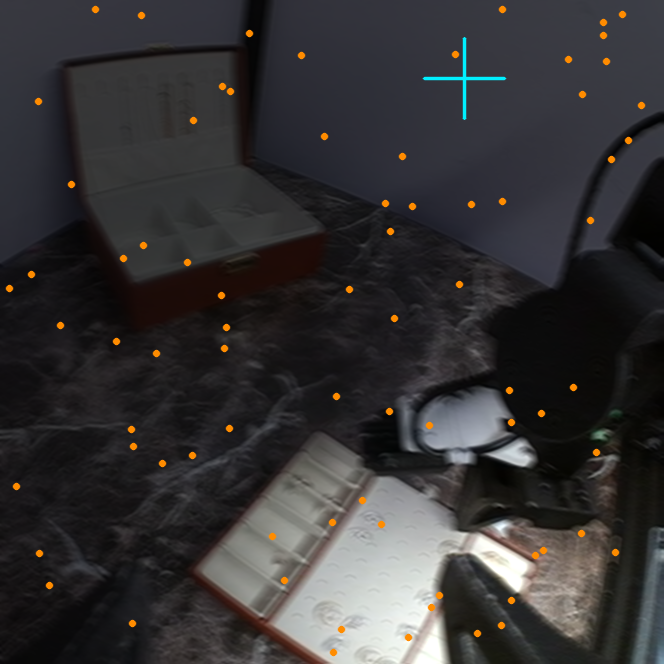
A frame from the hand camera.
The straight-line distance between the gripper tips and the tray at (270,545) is 9.1 inches.
